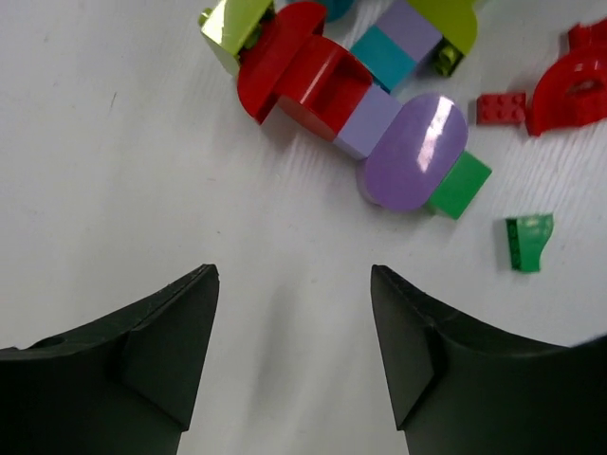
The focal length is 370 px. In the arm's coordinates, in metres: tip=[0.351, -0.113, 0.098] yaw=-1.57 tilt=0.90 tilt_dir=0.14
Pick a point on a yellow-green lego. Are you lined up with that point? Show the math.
Yellow-green lego: at (229, 26)
Going straight down, the gripper lands at: (319, 257)
Offset right in the image: about -0.030 m
Offset up in the image: about 0.109 m
Image right, in the arm's axes = (cos(yaw), sin(yaw)) = (cos(-1.57), sin(-1.57)) = (0.001, -1.000)
Image up, in the arm's axes = (-sin(yaw), cos(yaw)) = (1.000, 0.001)
Move = offset right * image right + offset up * image up = -0.030 * (0.001, -1.000) + 0.109 * (1.000, 0.001) = (0.109, 0.030) m
New position = tip + move = (0.351, -0.113) + (0.109, 0.030) = (0.460, -0.083) m
Distance to move = sqrt(0.109^2 + 0.030^2) = 0.113 m
Lined up (within 0.02 m)? 0.113 >= 0.02, so no
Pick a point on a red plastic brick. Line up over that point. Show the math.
Red plastic brick: at (496, 108)
Going straight down, the gripper lands at: (319, 257)
Offset right in the image: about 0.102 m
Offset up in the image: about 0.086 m
Image right, in the arm's axes = (cos(yaw), sin(yaw)) = (cos(-1.57), sin(-1.57)) = (0.001, -1.000)
Image up, in the arm's axes = (-sin(yaw), cos(yaw)) = (1.000, 0.001)
Move = offset right * image right + offset up * image up = 0.102 * (0.001, -1.000) + 0.086 * (1.000, 0.001) = (0.086, -0.102) m
New position = tip + move = (0.351, -0.113) + (0.086, -0.102) = (0.437, -0.215) m
Distance to move = sqrt(0.086^2 + (-0.102)^2) = 0.133 m
Lined up to begin with (within 0.02 m)? 0.133 >= 0.02, so no
